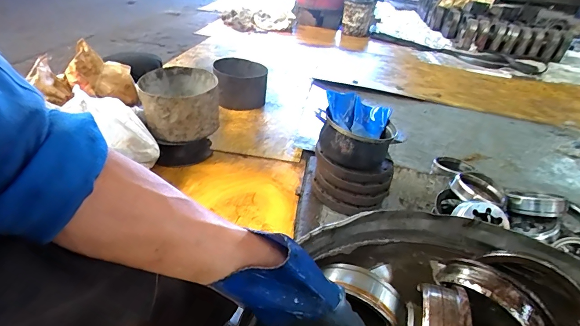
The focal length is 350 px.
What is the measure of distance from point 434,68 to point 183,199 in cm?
254.8

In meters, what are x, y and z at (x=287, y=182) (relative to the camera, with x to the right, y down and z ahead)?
(-0.011, 0.074, 1.313)

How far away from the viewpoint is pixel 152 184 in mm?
350

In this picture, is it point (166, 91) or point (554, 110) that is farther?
point (554, 110)

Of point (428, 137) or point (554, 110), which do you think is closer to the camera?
point (428, 137)

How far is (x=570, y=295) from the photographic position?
50.3 centimetres

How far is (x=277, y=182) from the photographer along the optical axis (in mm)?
1314

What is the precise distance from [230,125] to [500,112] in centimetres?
162.1

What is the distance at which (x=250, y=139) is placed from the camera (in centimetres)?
160.1

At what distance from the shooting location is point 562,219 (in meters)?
1.15

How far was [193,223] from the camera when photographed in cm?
35.4

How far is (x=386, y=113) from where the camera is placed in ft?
3.77

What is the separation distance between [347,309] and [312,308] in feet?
0.15

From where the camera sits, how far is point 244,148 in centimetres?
156.6

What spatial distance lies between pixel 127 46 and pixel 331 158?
2.12 m

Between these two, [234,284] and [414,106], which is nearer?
[234,284]

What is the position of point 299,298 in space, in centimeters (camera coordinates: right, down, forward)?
(1.0, 14.1, 36.2)

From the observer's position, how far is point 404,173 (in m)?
1.36

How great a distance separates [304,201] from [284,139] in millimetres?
437

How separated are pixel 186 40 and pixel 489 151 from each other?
219.1cm

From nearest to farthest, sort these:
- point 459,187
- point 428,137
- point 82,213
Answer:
point 82,213, point 459,187, point 428,137

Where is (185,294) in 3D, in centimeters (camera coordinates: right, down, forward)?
(-16.2, 20.5, 54.3)

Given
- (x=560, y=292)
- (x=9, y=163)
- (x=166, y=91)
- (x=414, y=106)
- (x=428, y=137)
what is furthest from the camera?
(x=414, y=106)
